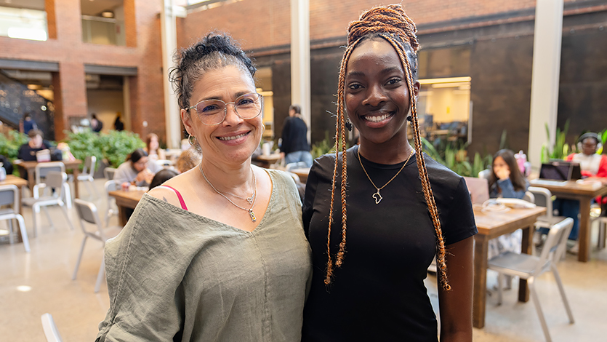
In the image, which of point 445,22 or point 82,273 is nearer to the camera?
point 82,273

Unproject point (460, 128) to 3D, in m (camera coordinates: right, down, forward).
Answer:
(3.07, -0.83, 8.16)

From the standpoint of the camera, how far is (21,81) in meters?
14.5

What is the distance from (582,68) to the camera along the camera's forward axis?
6688mm

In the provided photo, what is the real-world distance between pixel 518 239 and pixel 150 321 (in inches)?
139

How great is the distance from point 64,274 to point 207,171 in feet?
12.7

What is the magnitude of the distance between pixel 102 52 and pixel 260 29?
18.2 ft

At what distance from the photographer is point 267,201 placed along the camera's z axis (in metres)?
1.35

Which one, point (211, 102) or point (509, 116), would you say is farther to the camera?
point (509, 116)

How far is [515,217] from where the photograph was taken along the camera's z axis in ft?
10.4

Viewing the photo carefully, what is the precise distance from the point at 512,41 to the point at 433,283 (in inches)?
235

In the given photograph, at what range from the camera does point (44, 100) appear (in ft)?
46.6

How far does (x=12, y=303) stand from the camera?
3680 millimetres

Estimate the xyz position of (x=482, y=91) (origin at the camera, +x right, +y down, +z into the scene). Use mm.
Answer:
(3340, -1487, 7801)

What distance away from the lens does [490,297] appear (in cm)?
367

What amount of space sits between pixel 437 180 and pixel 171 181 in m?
0.76

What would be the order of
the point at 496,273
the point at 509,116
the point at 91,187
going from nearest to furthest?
the point at 496,273, the point at 509,116, the point at 91,187

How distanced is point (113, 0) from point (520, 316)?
16.7m

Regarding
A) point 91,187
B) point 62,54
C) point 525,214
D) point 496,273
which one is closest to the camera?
point 525,214

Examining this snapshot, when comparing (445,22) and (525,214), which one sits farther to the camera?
(445,22)

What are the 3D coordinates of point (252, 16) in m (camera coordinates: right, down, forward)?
(-1.39, -4.23, 11.44)

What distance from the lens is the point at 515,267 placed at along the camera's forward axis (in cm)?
310

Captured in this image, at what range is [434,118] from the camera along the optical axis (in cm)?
844
